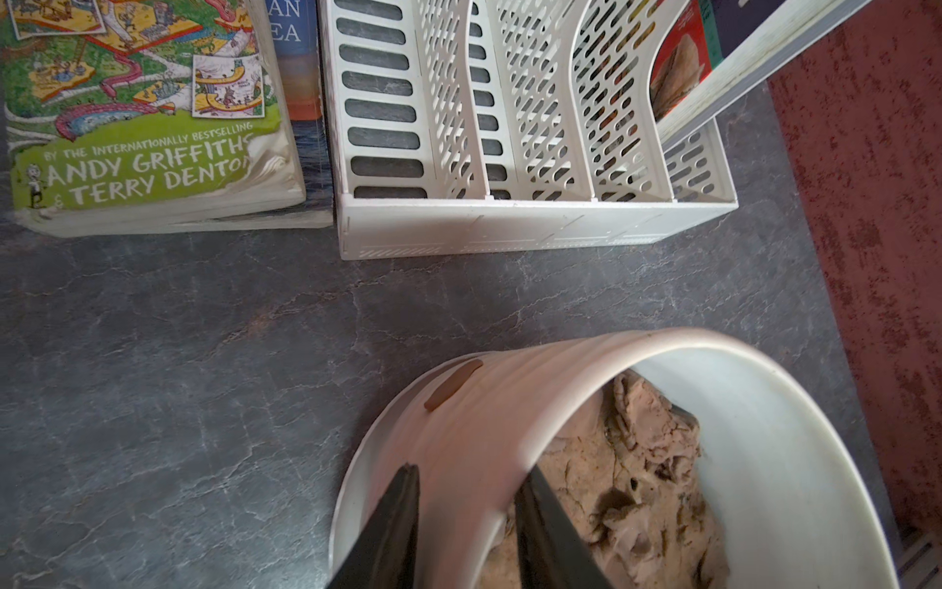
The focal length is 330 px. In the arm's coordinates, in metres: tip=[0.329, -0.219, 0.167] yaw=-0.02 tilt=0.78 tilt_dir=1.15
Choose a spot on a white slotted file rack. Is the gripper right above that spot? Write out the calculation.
White slotted file rack: pixel (495, 144)
Spot straight below the gripper: (467, 479)
Gap right in the image ≈ 0.085 m
Gap up in the image ≈ 0.228 m
Image right, in the arm's axes = (cos(yaw), sin(yaw)) = (cos(-0.02), sin(-0.02)) = (1.000, -0.020)
Image up, in the arm's axes = (-sin(yaw), cos(yaw)) = (0.020, 1.000)
Move = gap right × image right + gap up × image up = 0.085 × (1.000, -0.020) + 0.228 × (0.020, 1.000) = (0.090, 0.226) m
Goal = tip + move = (0.329, -0.219) + (0.090, 0.226) = (0.419, 0.007) m
Length of the move = √(0.090² + 0.226²) = 0.243 m
Lined up (within 0.02 m)? 0.243 ≥ 0.02, so no
